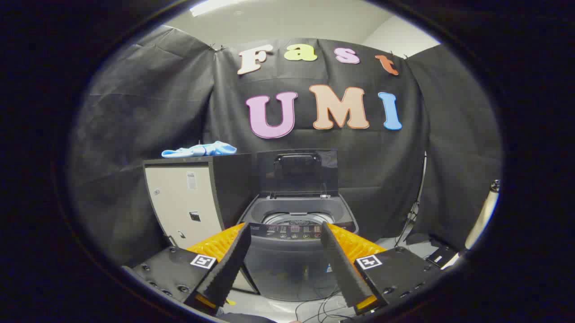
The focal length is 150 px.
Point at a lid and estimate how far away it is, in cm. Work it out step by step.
Location: (296, 171)
Edge pixels: (257, 171), (337, 171)
Size in pixels = 337 − 257 = 80 px
Physical size ≈ 33.9 cm
Distance from the camera = focal length × physical size / size in pixels = 150 × 33.9 / 80 = 63.6 cm
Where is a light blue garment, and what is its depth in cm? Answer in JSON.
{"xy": [218, 148], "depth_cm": 46.4}
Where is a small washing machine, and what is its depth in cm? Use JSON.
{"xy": [298, 201], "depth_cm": 57.9}
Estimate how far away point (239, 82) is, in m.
0.76
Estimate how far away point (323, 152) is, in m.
0.59
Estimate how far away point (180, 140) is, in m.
0.62
